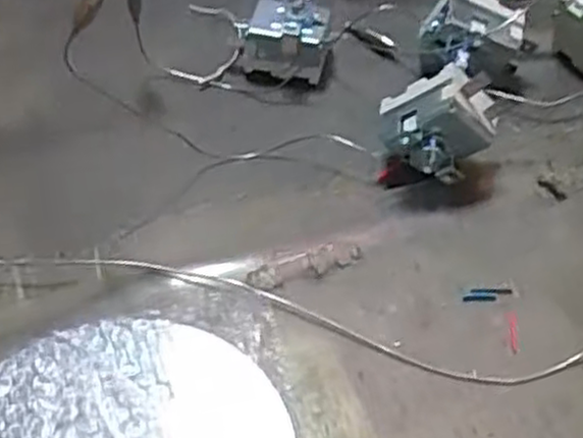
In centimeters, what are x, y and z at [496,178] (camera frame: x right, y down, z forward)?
(8.2, -1.6, 31.5)

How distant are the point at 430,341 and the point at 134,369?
0.10 meters

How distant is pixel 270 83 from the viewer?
359 mm

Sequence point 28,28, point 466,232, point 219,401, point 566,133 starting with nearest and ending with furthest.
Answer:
1. point 219,401
2. point 466,232
3. point 566,133
4. point 28,28

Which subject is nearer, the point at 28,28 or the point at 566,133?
the point at 566,133

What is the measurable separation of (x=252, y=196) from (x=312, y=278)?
0.05 metres

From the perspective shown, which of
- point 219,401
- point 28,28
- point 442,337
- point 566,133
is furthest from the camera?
point 28,28

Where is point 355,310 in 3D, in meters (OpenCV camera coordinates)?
(0.023, 0.033, 0.280)

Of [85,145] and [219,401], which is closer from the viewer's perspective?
[219,401]

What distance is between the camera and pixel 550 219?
30.4cm

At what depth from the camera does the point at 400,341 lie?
0.27 metres

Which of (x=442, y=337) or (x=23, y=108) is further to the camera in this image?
(x=23, y=108)

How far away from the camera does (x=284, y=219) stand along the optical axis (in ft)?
1.00

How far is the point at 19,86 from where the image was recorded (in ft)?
1.17

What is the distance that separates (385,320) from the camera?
0.903 ft

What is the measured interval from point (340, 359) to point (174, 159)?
0.366 ft

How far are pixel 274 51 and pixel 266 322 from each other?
14.0 centimetres

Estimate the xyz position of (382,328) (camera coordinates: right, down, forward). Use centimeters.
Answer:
(3.2, 3.9, 27.2)

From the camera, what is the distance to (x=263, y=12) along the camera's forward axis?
1.153 feet

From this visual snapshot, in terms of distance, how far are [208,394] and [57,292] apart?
0.277ft

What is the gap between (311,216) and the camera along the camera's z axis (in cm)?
30.8

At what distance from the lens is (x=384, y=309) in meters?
0.28

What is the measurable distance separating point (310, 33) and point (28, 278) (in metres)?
0.16
